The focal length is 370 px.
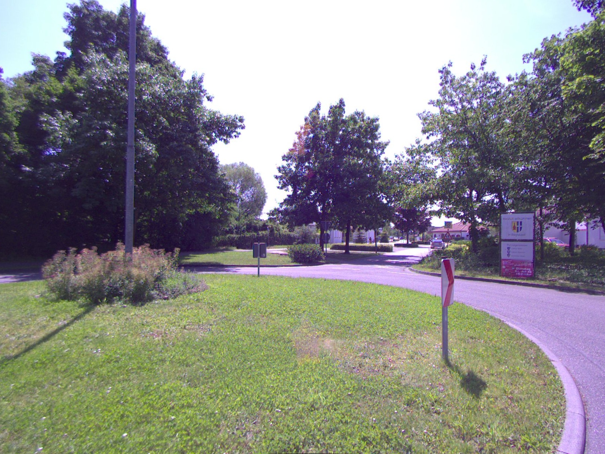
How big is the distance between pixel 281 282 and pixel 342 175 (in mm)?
22444

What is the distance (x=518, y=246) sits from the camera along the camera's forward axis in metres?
14.9

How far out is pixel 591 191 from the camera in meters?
16.5

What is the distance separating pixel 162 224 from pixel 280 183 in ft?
38.5

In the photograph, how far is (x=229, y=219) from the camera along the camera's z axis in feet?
129

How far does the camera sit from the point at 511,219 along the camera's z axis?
15.1m

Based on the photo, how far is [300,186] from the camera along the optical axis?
3443 cm

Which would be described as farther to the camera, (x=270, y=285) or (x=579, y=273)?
(x=579, y=273)

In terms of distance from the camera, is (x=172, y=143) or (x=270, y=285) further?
(x=172, y=143)

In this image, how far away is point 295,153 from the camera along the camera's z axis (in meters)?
32.5

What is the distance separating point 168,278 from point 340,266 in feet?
40.0

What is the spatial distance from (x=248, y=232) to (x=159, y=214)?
18.1 meters

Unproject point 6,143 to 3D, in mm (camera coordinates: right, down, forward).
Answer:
(-14297, -3891, 18416)

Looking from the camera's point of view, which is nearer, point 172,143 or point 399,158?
point 172,143

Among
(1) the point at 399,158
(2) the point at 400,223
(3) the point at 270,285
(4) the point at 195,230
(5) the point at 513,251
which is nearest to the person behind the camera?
(3) the point at 270,285

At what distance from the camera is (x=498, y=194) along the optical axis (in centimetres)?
2085

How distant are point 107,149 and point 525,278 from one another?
1689cm

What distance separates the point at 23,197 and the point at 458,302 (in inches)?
955

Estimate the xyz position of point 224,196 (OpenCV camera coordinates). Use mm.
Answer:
(-4333, -1623, 20711)

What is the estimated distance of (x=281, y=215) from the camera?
35.9 metres

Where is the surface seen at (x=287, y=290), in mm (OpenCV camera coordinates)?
(-312, 1264, 7668)

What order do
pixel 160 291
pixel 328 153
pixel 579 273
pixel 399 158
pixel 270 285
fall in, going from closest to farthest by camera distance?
pixel 160 291
pixel 270 285
pixel 579 273
pixel 399 158
pixel 328 153

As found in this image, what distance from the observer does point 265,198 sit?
57.9m
